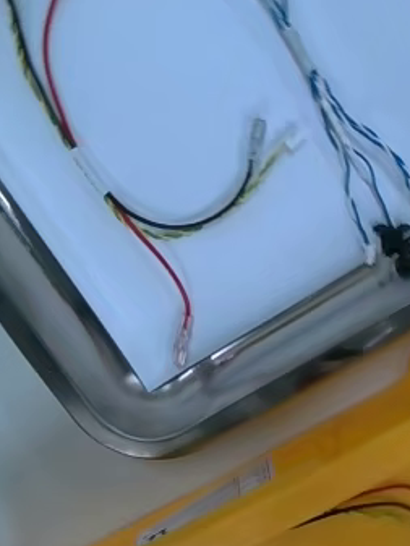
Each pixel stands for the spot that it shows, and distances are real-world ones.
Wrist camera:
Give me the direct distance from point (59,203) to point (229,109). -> roughly 0.084 m
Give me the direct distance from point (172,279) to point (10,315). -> roughly 0.069 m
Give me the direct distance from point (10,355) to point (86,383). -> roughly 0.056 m
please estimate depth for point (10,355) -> roughly 0.306 m
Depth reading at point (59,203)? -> roughly 0.278 m
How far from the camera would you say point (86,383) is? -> roughly 0.271 m
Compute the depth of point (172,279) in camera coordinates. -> roughly 0.281 m
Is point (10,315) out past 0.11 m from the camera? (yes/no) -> yes
